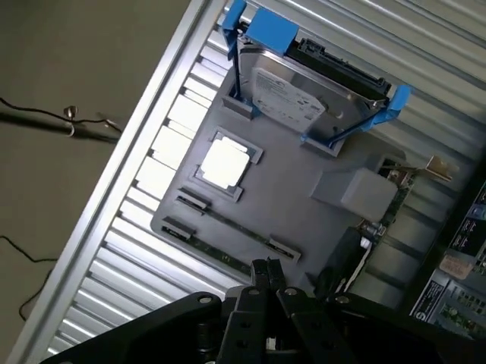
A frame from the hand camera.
<question>In a camera frame with z pointing forward, is the z-offset from the silver hard drive to the square processor chip @ 224,163 negative or positive?</question>
<answer>Positive.</answer>
<question>Suppose the silver hard drive leans over sideways onto the square processor chip @ 224,163. Which side of the silver hard drive should be propped, left or right, camera's view?</question>
<answer>Left.</answer>
<question>If you walked around to the far side and faced the camera, would the silver hard drive be on your left or right relative to the ram?</question>
<answer>Left.</answer>
